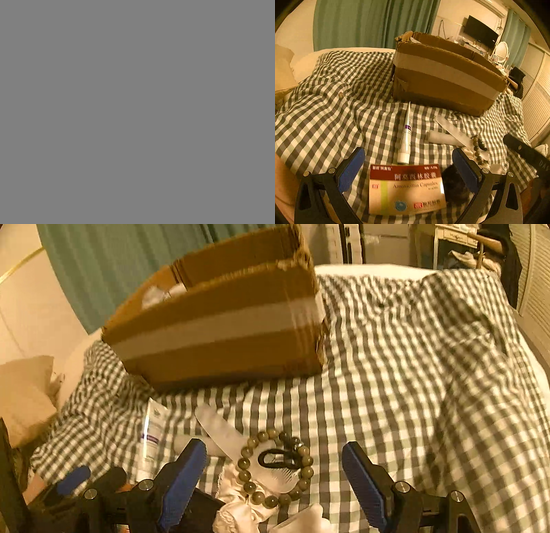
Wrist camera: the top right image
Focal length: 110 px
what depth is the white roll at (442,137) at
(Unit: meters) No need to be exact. 0.20
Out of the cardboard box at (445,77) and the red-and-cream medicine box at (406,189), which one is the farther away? cardboard box
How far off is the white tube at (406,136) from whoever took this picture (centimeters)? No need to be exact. 18
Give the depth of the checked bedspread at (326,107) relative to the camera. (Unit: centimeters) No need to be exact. 16
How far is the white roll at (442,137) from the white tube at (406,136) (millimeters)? 78
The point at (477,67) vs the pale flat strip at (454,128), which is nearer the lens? point at (477,67)
